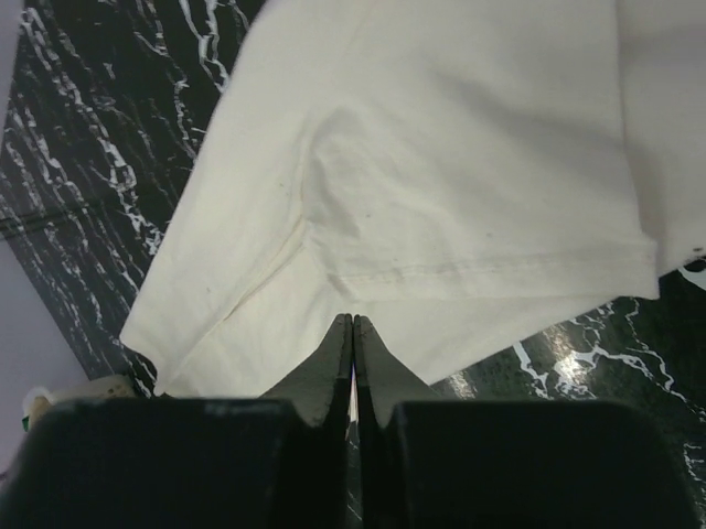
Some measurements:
> In terms of distance from the camera, does pixel x=624, y=15 exceed pixel x=138, y=395?
A) Yes
B) No
B
> Distance of pixel x=456, y=120 from the lens?
A) 573 millimetres
B) 128 millimetres
C) 348 millimetres
D) 211 millimetres
D
> For this image, determine the depth of pixel x=385, y=358.
A) 104 millimetres
B) 22 millimetres
C) 48 millimetres
D) 10 millimetres
A
> Report the depth value at pixel x=212, y=352.
A) 280 millimetres
B) 456 millimetres
C) 172 millimetres
D) 106 millimetres
B
> From this vantage point, how far off is pixel x=331, y=87?
A) 245 millimetres
B) 450 millimetres
A
> What distance is pixel x=122, y=236 from the camera at?
A) 979 millimetres
B) 495 millimetres
B
> Give the 3D distance separating pixel x=385, y=358 and pixel x=456, y=120.
A) 978 millimetres
B) 523 millimetres
C) 149 millimetres
D) 279 millimetres
C
